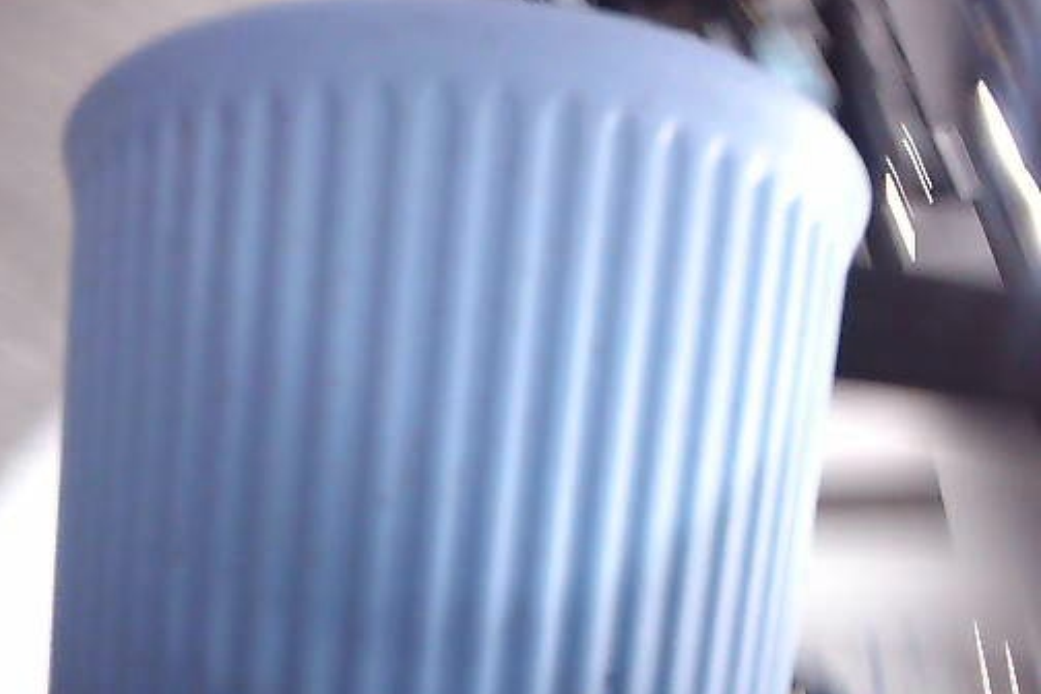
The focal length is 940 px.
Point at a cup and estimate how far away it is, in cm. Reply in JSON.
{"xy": [443, 515], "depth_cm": 6.2}
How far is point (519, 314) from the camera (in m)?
0.062
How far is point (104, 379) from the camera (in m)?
0.071
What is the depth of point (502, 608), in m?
0.063
